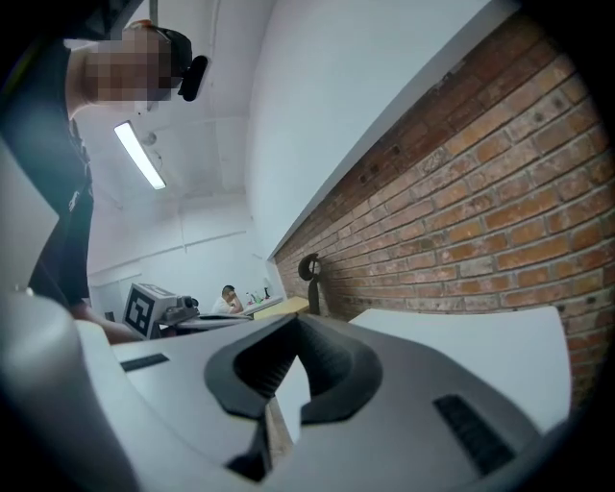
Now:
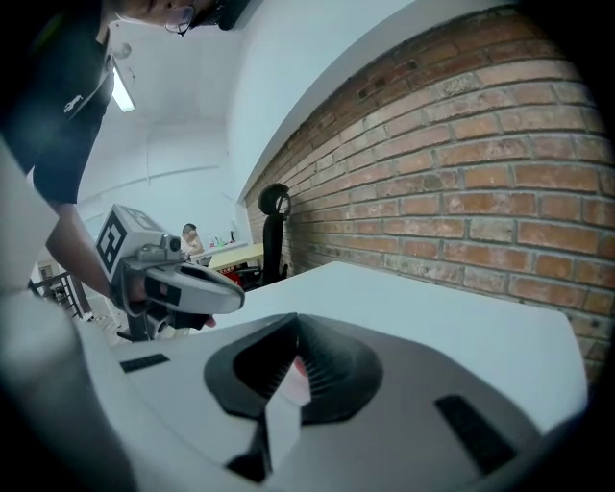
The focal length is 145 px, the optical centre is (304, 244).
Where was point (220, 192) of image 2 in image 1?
[251, 253]
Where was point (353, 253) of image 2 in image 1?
[381, 300]
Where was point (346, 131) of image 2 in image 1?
[356, 209]
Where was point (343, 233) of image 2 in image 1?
[370, 286]
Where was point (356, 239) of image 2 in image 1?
[381, 290]
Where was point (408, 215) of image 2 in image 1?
[415, 269]
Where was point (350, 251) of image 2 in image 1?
[379, 299]
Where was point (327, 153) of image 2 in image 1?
[344, 225]
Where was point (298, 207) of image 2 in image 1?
[328, 266]
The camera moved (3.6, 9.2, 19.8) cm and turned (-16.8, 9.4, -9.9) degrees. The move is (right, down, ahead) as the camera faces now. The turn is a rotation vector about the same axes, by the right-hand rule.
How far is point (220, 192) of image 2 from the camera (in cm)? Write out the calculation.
In image 1: (251, 253)
Lens distortion: too large to triangulate
Depth ≈ 213.9 cm
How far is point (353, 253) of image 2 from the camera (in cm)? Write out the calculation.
In image 1: (381, 300)
Lens distortion: too large to triangulate
Depth ≈ 58.5 cm
